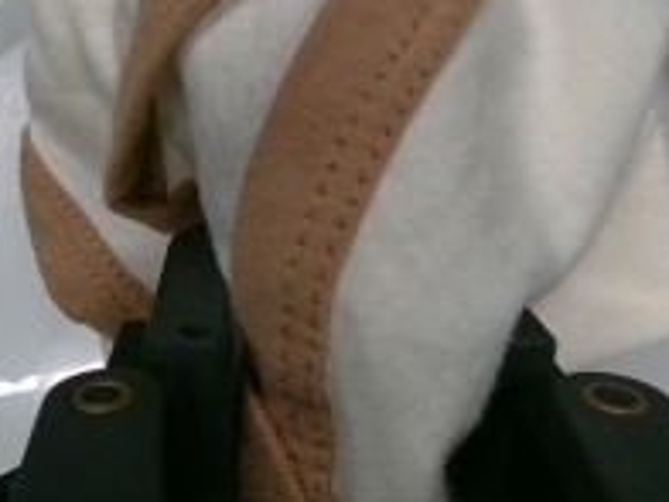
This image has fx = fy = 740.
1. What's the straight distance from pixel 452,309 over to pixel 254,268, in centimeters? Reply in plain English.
Taking depth into account, pixel 452,309 and pixel 254,268 are 2.0 centimeters apart.
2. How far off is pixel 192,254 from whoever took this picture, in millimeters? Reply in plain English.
From the viewpoint of this photo, pixel 192,254 is 95 millimeters away.
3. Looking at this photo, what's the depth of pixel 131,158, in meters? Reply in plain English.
Pixel 131,158 is at a depth of 0.089 meters.
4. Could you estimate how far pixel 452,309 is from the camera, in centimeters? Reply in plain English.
The camera sees pixel 452,309 at a depth of 7.4 centimeters.
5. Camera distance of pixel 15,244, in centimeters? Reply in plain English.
Pixel 15,244 is at a depth of 17.1 centimeters.
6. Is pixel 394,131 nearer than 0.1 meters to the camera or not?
yes
